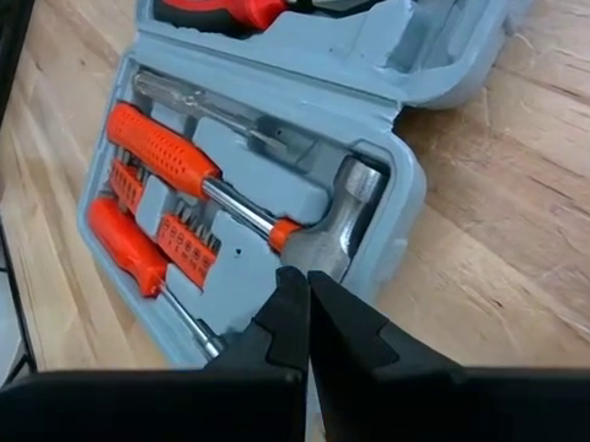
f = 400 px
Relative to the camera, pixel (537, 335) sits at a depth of 4 inches.
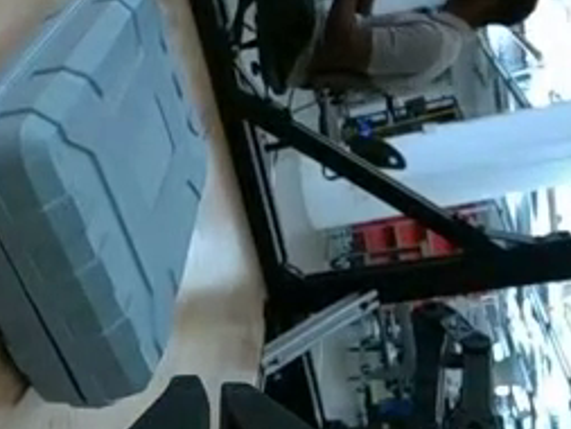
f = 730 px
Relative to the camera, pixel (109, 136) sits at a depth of 11 inches.
